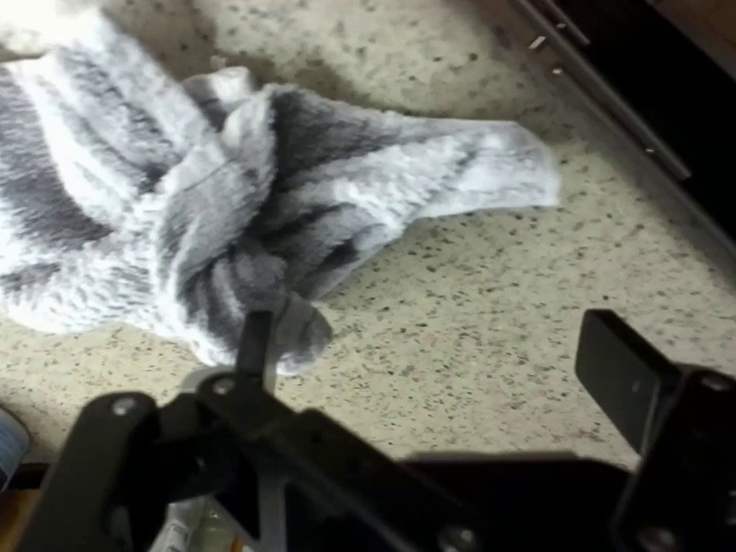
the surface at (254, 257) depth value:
7.7 inches.
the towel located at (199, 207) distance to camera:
7.2 inches.
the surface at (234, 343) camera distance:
7.1 inches.
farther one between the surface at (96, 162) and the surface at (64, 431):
The surface at (64, 431).
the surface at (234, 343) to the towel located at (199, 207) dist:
1.8 inches.
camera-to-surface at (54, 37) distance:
7.8 inches.
